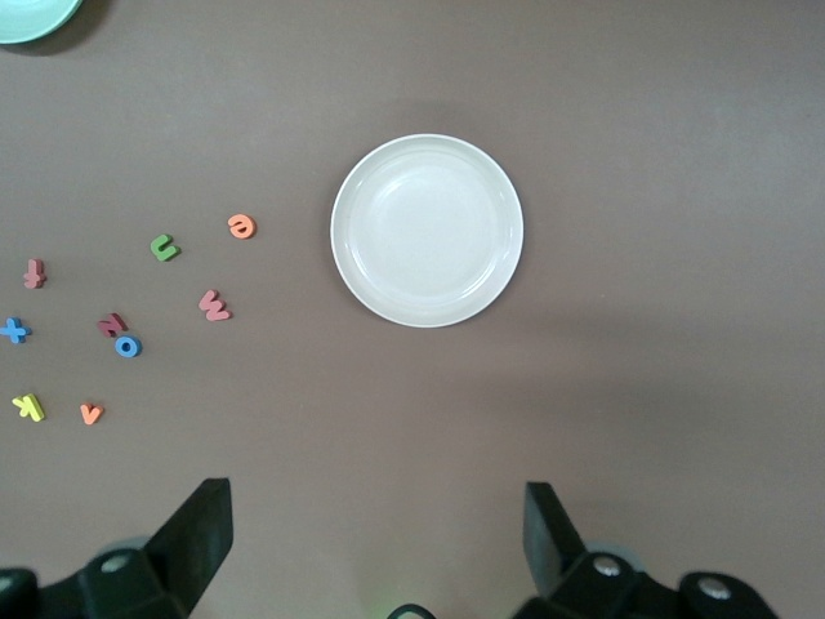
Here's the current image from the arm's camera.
The empty beige plate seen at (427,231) left of the gripper?
no
